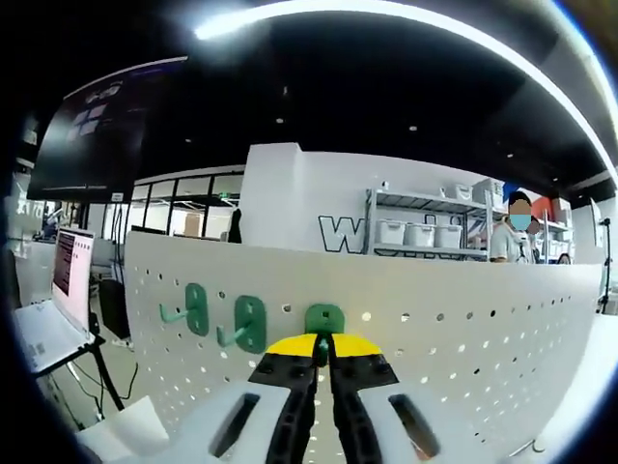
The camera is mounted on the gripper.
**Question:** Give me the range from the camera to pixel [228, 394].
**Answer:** 0.05 m

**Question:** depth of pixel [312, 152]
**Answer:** 2.88 m

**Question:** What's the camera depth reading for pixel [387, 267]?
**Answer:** 0.12 m

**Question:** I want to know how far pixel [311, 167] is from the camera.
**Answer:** 2.82 m

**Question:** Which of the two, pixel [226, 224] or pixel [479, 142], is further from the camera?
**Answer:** pixel [226, 224]

